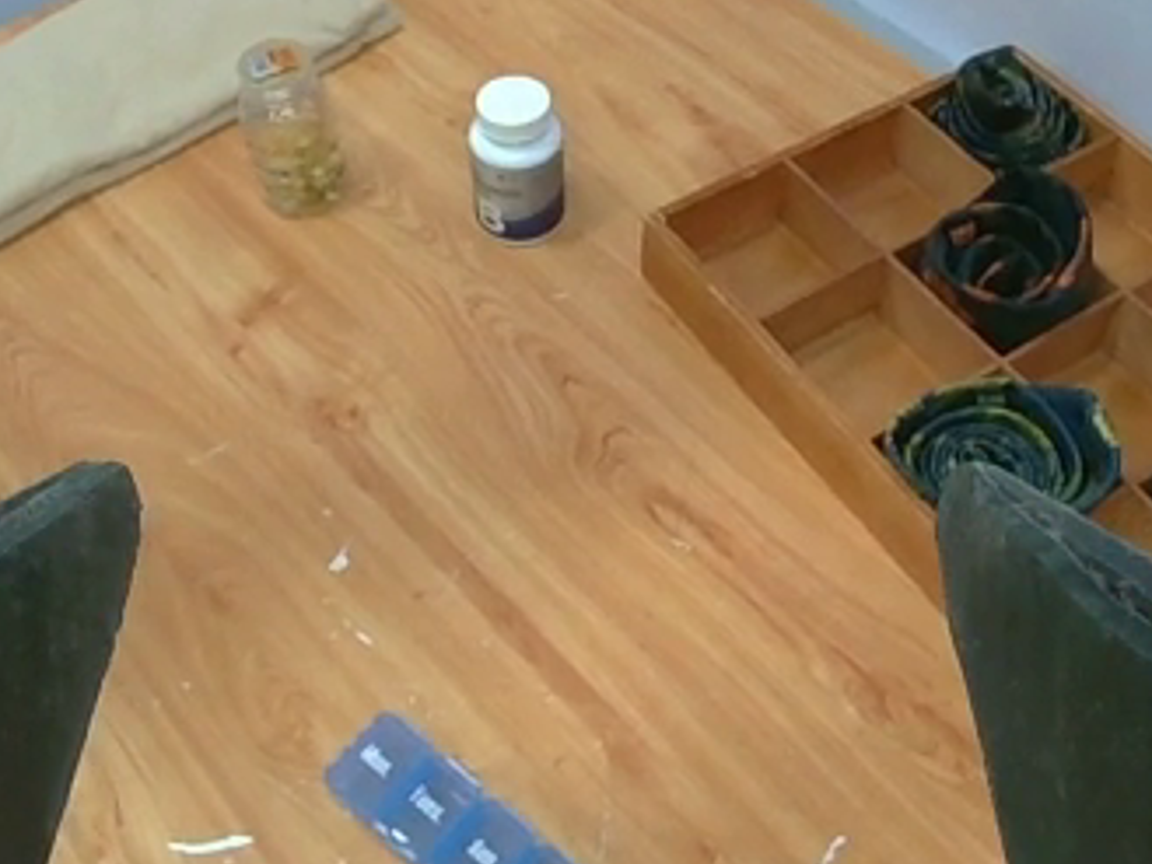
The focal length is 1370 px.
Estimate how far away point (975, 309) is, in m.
0.663
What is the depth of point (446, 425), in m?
0.683
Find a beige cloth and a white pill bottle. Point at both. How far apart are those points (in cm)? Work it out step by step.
Beige cloth: pixel (99, 89), depth ≈ 81.1 cm
White pill bottle: pixel (512, 138), depth ≈ 70.8 cm
Difference across the image ≈ 25.7 cm
Depth difference = 81.1 − 70.8 = 10.3 cm
Distance = √(difference across the image² + depth difference²) = √(25.7² + 10.3²) = 27.7 cm
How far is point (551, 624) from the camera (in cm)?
61.2
